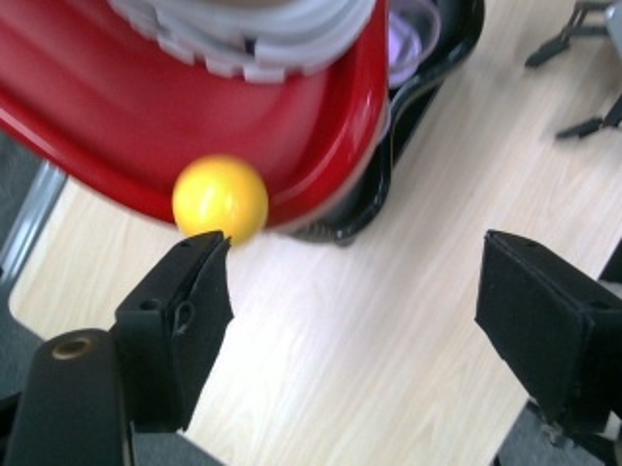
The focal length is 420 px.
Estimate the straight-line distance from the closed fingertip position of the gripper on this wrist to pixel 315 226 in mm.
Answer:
243

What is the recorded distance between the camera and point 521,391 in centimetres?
43.9

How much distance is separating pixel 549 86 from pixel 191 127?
420 millimetres

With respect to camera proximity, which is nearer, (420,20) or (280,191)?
(280,191)

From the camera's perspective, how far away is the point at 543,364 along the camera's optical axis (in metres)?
0.08

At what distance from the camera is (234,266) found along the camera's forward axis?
0.49 m

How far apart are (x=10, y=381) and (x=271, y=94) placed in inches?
58.07

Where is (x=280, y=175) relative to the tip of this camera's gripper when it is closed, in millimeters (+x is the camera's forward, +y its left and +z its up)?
(51, 22, 30)

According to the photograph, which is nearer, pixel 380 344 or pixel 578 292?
pixel 578 292

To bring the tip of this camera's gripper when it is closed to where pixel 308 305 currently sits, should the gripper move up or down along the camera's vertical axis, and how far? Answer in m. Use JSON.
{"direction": "down", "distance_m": 0.075}

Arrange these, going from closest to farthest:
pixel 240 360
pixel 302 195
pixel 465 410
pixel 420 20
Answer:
pixel 302 195
pixel 420 20
pixel 465 410
pixel 240 360

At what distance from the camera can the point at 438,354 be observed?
0.45 meters

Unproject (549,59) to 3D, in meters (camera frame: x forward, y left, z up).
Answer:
(0.431, -0.246, 0.180)

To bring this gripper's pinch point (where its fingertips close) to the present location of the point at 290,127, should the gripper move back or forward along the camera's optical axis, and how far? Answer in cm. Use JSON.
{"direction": "forward", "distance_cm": 5.3}

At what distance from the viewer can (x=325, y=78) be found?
16.5cm

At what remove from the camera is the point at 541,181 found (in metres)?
0.44

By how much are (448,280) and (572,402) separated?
39.8cm

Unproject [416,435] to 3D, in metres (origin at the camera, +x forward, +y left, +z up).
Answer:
(0.456, -0.115, -0.221)

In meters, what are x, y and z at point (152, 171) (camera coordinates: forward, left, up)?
(0.159, 0.060, 0.023)

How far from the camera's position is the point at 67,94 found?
0.15 m

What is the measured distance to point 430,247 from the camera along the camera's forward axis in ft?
1.50

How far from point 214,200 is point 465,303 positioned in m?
0.38

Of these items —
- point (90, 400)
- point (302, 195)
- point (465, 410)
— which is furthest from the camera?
point (465, 410)

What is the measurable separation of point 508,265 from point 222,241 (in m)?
0.06

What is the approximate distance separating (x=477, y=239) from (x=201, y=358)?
1.369 feet

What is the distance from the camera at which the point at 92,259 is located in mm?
524
